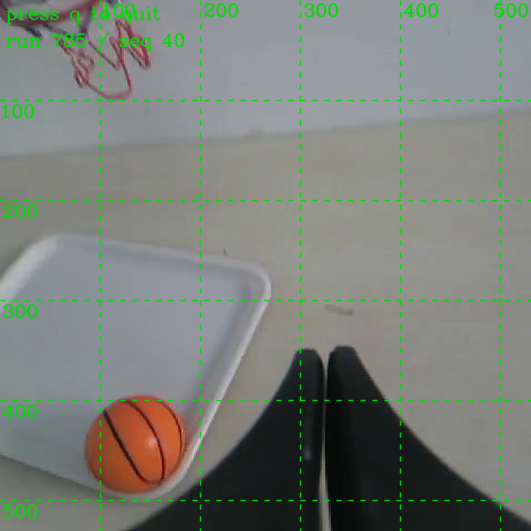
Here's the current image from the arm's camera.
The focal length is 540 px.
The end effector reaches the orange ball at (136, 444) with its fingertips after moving 10.9 cm to the left, 15.0 cm down and 16.0 cm forward.
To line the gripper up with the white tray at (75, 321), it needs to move 21.1 cm to the left.
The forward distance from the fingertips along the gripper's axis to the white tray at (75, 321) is 31.8 cm.
